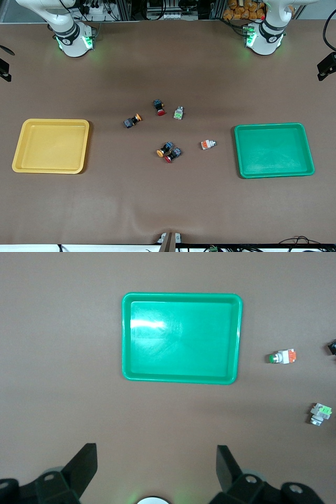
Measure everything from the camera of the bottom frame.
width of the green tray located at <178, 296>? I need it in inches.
13.3 inches
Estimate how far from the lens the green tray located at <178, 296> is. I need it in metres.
0.561 metres
